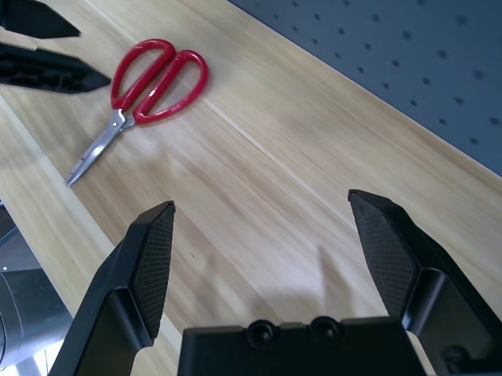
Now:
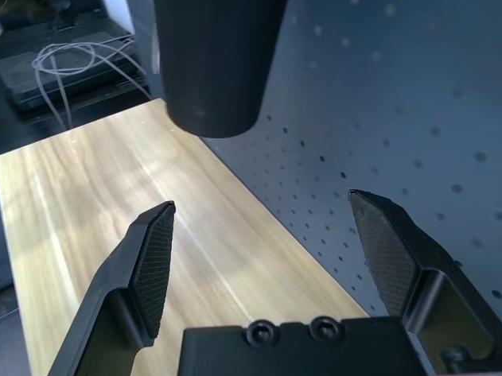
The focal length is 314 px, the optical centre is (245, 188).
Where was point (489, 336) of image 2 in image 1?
on the gripper
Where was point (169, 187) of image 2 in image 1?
[129, 10]
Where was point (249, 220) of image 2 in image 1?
[234, 27]
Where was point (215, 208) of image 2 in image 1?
[190, 22]
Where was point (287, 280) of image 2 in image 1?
[291, 82]
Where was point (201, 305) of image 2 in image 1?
[194, 127]
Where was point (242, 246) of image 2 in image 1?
[230, 57]
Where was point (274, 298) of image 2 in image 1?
[278, 104]
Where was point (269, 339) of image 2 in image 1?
on the gripper
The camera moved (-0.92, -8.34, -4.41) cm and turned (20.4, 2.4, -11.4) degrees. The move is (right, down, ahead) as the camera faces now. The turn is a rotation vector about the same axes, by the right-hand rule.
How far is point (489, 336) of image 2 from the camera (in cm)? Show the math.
Match in image 1: it moves with the camera, so can't triangulate
Depth by eye ≈ 6.4 cm
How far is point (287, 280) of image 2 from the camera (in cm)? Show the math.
Match in image 1: (291, 82)
Lens distortion: small
Corrected for the turn = (291, 82) rotated by (-20.4, -2.4, 11.4) degrees = (284, 206)
Shift in y = 206 - 280 = -74 px
Pixels from centre = 206 - 188 = 18 px
Depth = (focal length * move down - pixels from centre * move ahead) / shift = (314 * (-8.34) - 18 * (-4.41)) / (-74) = (-2618.76 - (-79.38)) / (-74) = -2539.38 / (-74) = 34.3 cm
